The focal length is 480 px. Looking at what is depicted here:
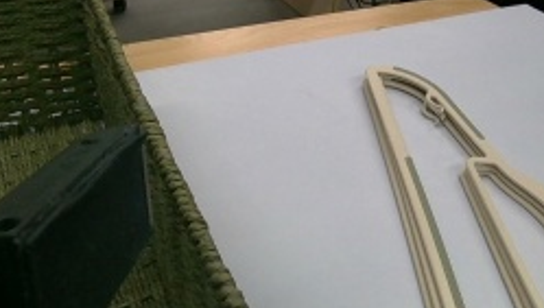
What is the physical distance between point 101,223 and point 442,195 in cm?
31.8

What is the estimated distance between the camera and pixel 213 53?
0.529 metres

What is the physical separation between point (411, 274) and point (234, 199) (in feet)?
0.420

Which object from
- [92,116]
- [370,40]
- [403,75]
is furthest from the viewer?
[370,40]

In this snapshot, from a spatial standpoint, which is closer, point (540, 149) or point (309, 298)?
point (309, 298)

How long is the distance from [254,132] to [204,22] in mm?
1580

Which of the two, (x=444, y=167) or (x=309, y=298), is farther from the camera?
(x=444, y=167)

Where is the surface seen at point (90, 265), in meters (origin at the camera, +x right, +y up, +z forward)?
(-0.028, -0.017, 0.077)

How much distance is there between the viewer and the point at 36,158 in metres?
0.349

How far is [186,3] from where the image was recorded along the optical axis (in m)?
1.992

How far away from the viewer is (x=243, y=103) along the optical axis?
0.428 metres

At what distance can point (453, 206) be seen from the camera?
34.6 centimetres

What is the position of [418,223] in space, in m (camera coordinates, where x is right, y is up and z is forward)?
(0.100, -0.047, 0.320)

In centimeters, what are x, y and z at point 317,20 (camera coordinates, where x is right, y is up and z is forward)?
(6.2, 17.7, 61.6)

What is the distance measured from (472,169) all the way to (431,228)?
0.244ft

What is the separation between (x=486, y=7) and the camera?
695mm

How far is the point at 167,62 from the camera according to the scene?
507 millimetres

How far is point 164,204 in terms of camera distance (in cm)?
20.0

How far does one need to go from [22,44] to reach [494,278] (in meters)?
0.353

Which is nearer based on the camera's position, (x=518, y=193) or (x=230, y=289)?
(x=230, y=289)

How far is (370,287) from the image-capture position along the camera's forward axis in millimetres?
290

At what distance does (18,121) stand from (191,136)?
127 millimetres

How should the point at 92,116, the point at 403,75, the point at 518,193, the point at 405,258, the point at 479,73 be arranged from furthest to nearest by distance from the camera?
the point at 479,73 → the point at 403,75 → the point at 92,116 → the point at 518,193 → the point at 405,258
